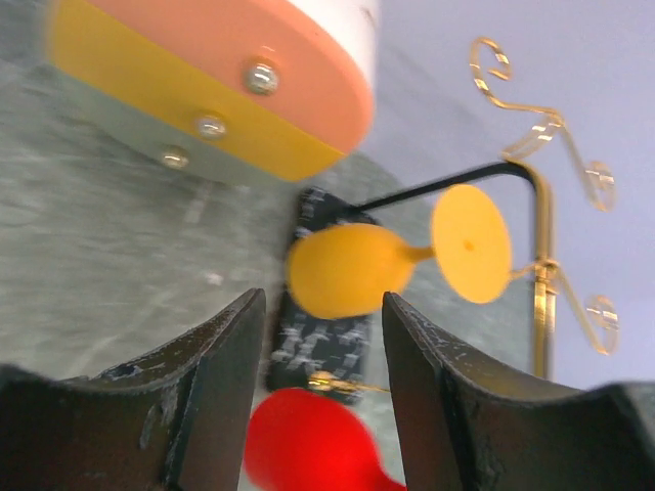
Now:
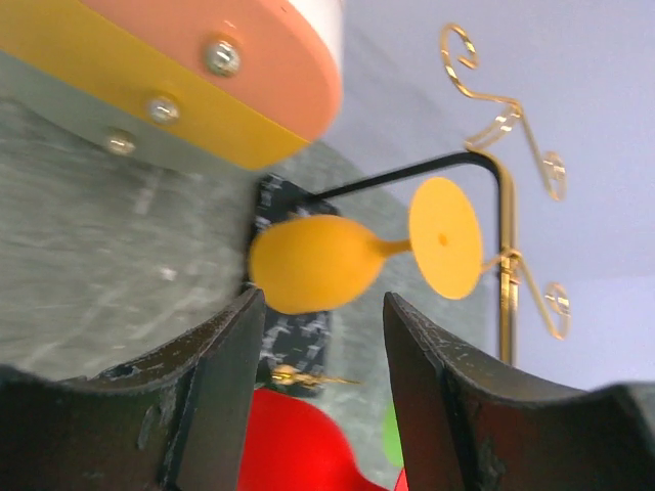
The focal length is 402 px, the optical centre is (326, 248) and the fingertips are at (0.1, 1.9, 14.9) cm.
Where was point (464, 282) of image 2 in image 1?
[490, 288]
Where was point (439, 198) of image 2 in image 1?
[465, 205]
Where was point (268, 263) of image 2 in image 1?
[303, 269]
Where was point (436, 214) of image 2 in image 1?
[460, 219]
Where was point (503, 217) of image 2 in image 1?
[538, 226]
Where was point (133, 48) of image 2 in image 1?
[184, 73]
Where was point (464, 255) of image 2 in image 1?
[490, 261]
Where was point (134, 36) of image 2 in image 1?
[185, 62]
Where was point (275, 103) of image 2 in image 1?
[311, 119]
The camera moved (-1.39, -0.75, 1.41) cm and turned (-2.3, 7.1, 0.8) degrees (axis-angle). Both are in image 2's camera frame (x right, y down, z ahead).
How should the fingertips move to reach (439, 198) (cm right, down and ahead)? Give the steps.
In image 1: (465, 205)
Lens distortion: small
Corrected for the turn = (465, 205) rotated by (2.3, -7.1, -0.8) degrees = (411, 189)
Shift in x = 411 − 439 = -28 px
Pixels from centre = 411 − 326 = 85 px
Depth = (focal length × move right − pixels from centre × move ahead) / shift = (402 × (-1.39) − 85 × 1.41) / (-28) = (-558.78 − 119.85) / (-28) = -678.63 / (-28) = 24.2 cm
Right of the camera = (x − centre x) × depth / focal length = (439 − 326) × 24.2 / 402 = 6.8 cm
Down from the camera = (y − centre y) × depth / focal length = (198 − 248) × 24.2 / 402 = -3.0 cm
Offset = (right, down, depth) − fingertips = (6.8, -3.0, 24.2) − (0.1, 1.9, 14.9) = (6.7, -4.9, 9.3) cm
Between the fingers? no
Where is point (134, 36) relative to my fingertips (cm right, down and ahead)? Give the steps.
In image 1: (185, 62)
Lens distortion: small, but the point shifts too little to triangulate reliably
Depth by eye ≈ 22.8 cm
Right of the camera ≈ -11.1 cm
Down from the camera ≈ -12.2 cm
Offset = (right, down, depth) − fingertips = (-11.1, -12.2, 22.8) − (0.1, 1.9, 14.9) = (-11.2, -14.1, 7.9) cm
Between the fingers? no
